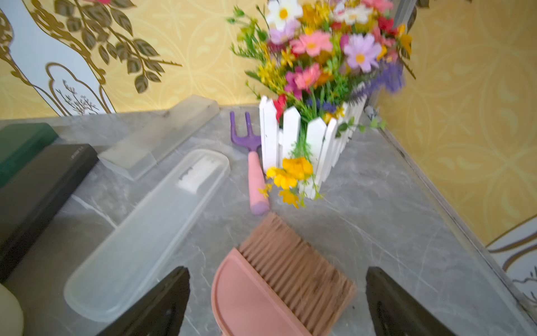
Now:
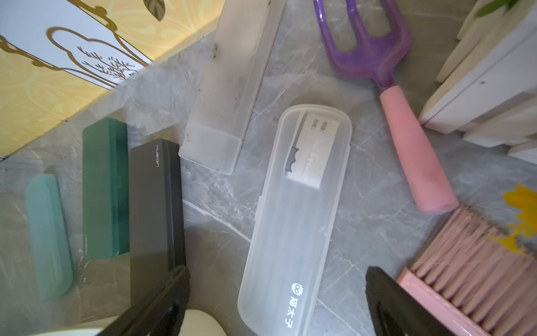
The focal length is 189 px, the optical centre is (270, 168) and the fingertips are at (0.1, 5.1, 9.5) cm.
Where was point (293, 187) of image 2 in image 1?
[180, 192]
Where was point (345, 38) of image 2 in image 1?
[242, 132]
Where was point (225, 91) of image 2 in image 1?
[160, 131]
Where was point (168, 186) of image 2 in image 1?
[68, 175]
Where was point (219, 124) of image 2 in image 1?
[144, 145]
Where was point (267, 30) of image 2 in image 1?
[201, 116]
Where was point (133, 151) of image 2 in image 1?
[53, 147]
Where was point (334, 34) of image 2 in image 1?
[237, 130]
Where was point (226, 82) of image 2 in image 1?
[164, 127]
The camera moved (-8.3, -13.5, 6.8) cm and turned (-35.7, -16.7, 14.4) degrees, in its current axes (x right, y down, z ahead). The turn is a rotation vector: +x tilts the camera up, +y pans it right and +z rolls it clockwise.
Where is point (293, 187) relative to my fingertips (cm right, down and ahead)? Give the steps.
Same point in image 1: (180, 192)
Lens distortion: small
Corrected for the turn = (180, 192) rotated by (35.7, 16.7, -14.4) degrees = (230, 86)
Parallax in y = 86 - 187 = -101 px
Pixels from centre = 86 - 168 = -82 px
Depth = (focal length * move down - pixels from centre * move ahead) / parallax = (189 * (-13.5) - (-82) * 6.8) / (-101) = (-2551.5 - (-557.6)) / (-101) = -1993.9 / (-101) = 19.7 cm
Right of the camera = (x - centre x) * depth / focal length = (293 - 270) * 19.7 / 189 = 2.4 cm
Down from the camera = (y - centre y) * depth / focal length = (187 - 168) * 19.7 / 189 = 2.0 cm
From the fingertips = (right, down, depth) - fingertips = (2.4, 2.0, 19.7) - (0.1, 5.1, 9.5) = (2.3, -3.1, 10.2) cm
If I closed now, would that point be between the fingertips? no
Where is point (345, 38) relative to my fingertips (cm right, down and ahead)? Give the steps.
Same point in image 1: (242, 132)
Lens distortion: small
Corrected for the turn = (242, 132) rotated by (35.7, 16.7, -14.4) degrees = (268, -23)
Parallax in x = 268 - 345 = -77 px
Pixels from centre = 268 - 270 = -2 px
Depth = (focal length * move right - pixels from centre * move ahead) / parallax = (189 * (-8.3) - (-2) * 6.8) / (-77) = (-1568.7 - (-13.6)) / (-77) = -1555.1 / (-77) = 20.2 cm
Right of the camera ~ 8.1 cm
Down from the camera ~ -13.0 cm
From the fingertips = (right, down, depth) - fingertips = (8.1, -13.0, 20.2) - (0.1, 5.1, 9.5) = (8.0, -18.1, 10.7) cm
If I closed now, would that point be between the fingertips? no
